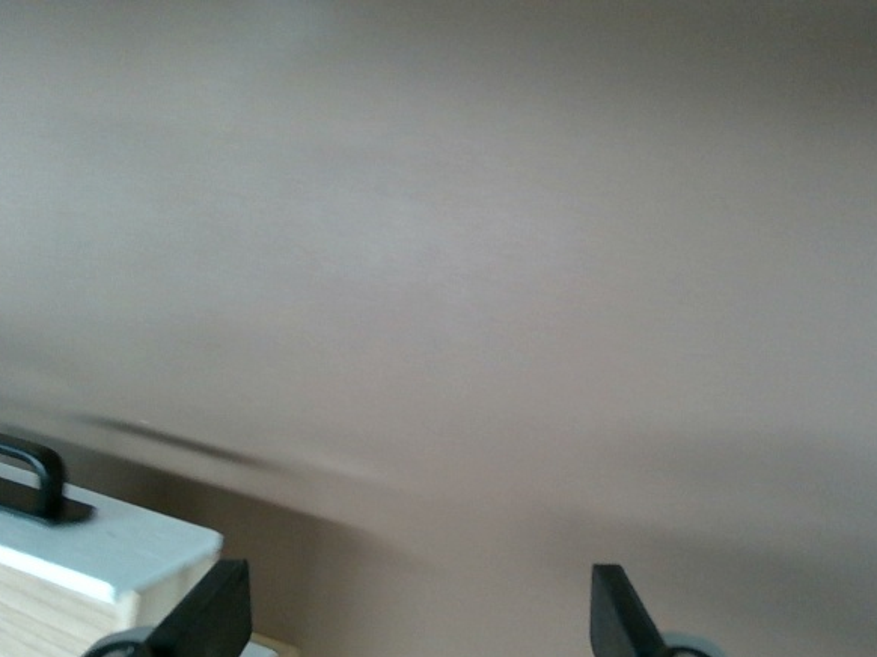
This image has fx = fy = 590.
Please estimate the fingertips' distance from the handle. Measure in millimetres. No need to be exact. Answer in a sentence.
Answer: From the end effector fingertips to the handle it is 287 millimetres.
